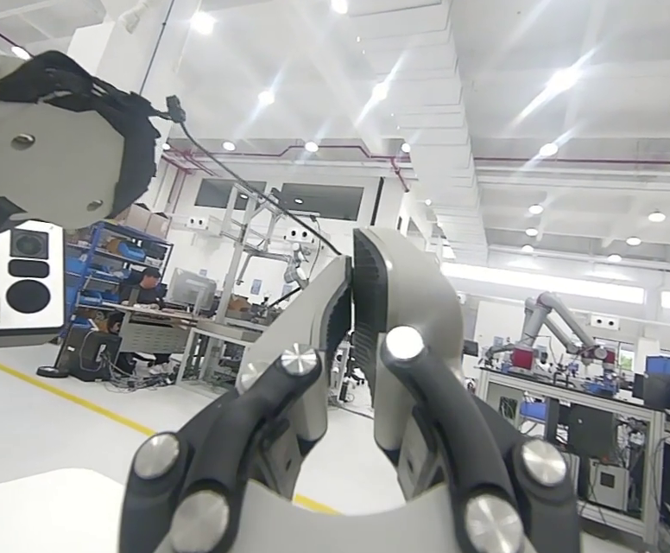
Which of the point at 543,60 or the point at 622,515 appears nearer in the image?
the point at 622,515

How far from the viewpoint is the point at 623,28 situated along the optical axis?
3629mm

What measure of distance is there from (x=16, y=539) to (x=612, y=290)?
7.774m

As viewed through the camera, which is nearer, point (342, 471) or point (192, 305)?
point (342, 471)

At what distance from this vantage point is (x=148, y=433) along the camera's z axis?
2681 mm

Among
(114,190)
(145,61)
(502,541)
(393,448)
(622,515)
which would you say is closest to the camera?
(502,541)

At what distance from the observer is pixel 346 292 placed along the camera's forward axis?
0.108m

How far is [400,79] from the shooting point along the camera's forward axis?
469.7 centimetres

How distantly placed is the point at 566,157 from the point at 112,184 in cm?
658.5

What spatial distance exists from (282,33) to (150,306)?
3.760 m

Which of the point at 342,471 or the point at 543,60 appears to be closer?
the point at 342,471

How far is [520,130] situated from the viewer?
16.984ft

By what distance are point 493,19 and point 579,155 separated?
2510 mm

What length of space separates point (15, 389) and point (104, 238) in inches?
71.40

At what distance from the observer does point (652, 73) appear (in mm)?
3902

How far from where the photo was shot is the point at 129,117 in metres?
0.124

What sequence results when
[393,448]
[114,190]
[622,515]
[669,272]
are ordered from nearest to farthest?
[393,448] < [114,190] < [622,515] < [669,272]

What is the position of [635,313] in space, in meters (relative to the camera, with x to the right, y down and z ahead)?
(4.912, 0.582, 6.128)

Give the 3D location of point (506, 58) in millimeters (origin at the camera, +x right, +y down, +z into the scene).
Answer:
(2043, -2603, 4319)

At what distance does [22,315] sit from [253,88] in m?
6.497

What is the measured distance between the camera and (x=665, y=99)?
4.131 m

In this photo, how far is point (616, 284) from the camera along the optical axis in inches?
250.28

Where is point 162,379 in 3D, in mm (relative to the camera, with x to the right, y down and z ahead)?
(-1664, 984, 3865)
